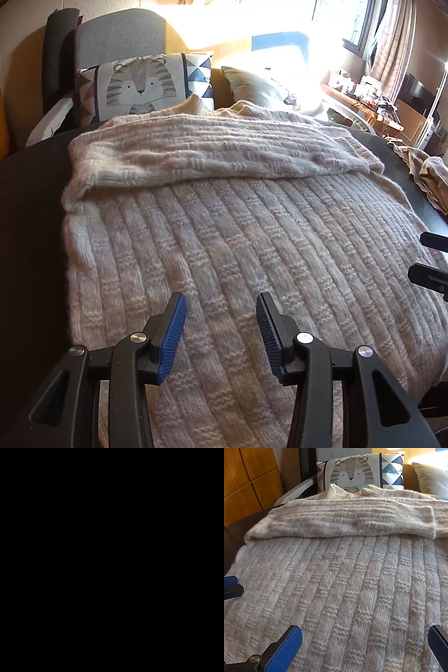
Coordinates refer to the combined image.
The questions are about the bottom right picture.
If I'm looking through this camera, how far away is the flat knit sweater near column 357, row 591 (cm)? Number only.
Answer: 14.8
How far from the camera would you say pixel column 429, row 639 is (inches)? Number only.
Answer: 3.3
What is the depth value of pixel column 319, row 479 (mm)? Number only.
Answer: 834
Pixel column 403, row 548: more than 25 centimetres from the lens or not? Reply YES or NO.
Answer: NO
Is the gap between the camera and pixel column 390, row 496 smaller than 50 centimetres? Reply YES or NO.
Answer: YES
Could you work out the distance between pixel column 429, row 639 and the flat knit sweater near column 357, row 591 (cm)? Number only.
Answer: 8.3
